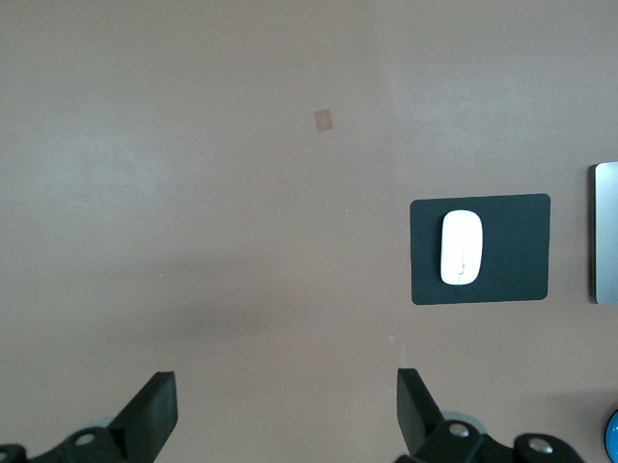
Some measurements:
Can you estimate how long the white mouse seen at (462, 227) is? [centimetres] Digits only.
11.1
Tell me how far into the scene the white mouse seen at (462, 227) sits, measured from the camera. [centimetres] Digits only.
54.4
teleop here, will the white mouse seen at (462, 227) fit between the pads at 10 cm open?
yes
